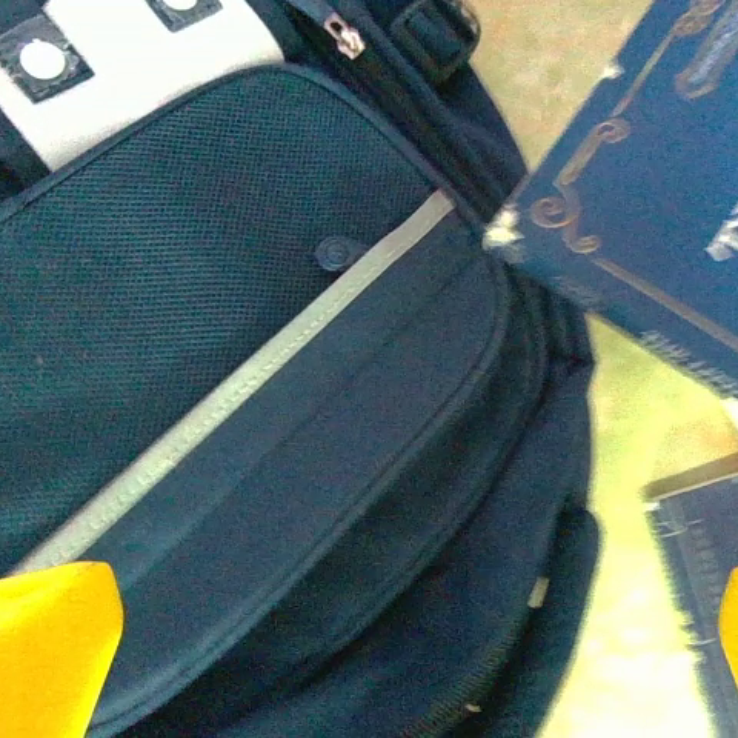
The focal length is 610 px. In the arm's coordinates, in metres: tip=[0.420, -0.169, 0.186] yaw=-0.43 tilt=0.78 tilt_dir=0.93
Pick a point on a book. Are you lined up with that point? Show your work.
Book: at (714, 206)
Spot straight below the gripper: (351, 536)
Gap right in the image: about 0.067 m
Gap up in the image: about 0.074 m
Image right, in the arm's axes = (cos(yaw), sin(yaw)) = (cos(-0.43), sin(-0.43)) = (0.909, -0.417)
Image up, in the arm's axes = (-sin(yaw), cos(yaw)) = (0.417, 0.909)
Move = gap right * image right + gap up * image up = 0.067 * (0.909, -0.417) + 0.074 * (0.417, 0.909) = (0.092, 0.039) m
Goal = tip + move = (0.420, -0.169) + (0.092, 0.039) = (0.512, -0.130) m
Length of the move = sqrt(0.092^2 + 0.039^2) = 0.100 m
Lined up (within 0.02 m)? 0.100 >= 0.02, so no
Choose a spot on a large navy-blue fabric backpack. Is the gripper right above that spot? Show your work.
Large navy-blue fabric backpack: at (236, 368)
Spot straight below the gripper: (351, 536)
Gap right in the image: about -0.042 m
Gap up in the image: about 0.056 m
Image right, in the arm's axes = (cos(yaw), sin(yaw)) = (cos(-0.43), sin(-0.43)) = (0.909, -0.417)
Image up, in the arm's axes = (-sin(yaw), cos(yaw)) = (0.417, 0.909)
Move = gap right * image right + gap up * image up = -0.042 * (0.909, -0.417) + 0.056 * (0.417, 0.909) = (-0.015, 0.068) m
Goal = tip + move = (0.420, -0.169) + (-0.015, 0.068) = (0.405, -0.101) m
Length of the move = sqrt((-0.015)^2 + 0.068^2) = 0.070 m
Lined up (within 0.02 m)? 0.070 >= 0.02, so no
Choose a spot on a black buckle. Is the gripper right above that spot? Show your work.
Black buckle: at (437, 31)
Spot straight below the gripper: (351, 536)
Gap right in the image: about 0.029 m
Gap up in the image: about 0.213 m
Image right, in the arm's axes = (cos(yaw), sin(yaw)) = (cos(-0.43), sin(-0.43)) = (0.909, -0.417)
Image up, in the arm's axes = (-sin(yaw), cos(yaw)) = (0.417, 0.909)
Move = gap right * image right + gap up * image up = 0.029 * (0.909, -0.417) + 0.213 * (0.417, 0.909) = (0.115, 0.182) m
Goal = tip + move = (0.420, -0.169) + (0.115, 0.182) = (0.535, 0.013) m
Length of the move = sqrt(0.115^2 + 0.182^2) = 0.215 m
Lined up (within 0.02 m)? 0.215 >= 0.02, so no
